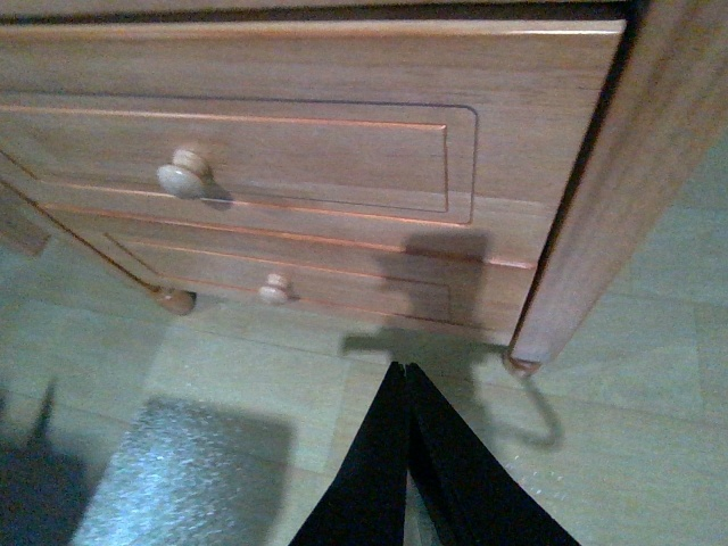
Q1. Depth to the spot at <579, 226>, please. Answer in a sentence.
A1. In this image, the depth of the spot at <579, 226> is roughly 227 millimetres.

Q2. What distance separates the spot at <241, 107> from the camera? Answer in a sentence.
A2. The spot at <241, 107> appears at a camera distance of 209 millimetres.

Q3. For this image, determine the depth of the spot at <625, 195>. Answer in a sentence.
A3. The spot at <625, 195> appears at a camera distance of 198 millimetres.

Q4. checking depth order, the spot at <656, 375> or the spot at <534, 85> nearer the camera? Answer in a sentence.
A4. When the spot at <656, 375> and the spot at <534, 85> are compared by distance to the camera, the closer is the spot at <534, 85>.

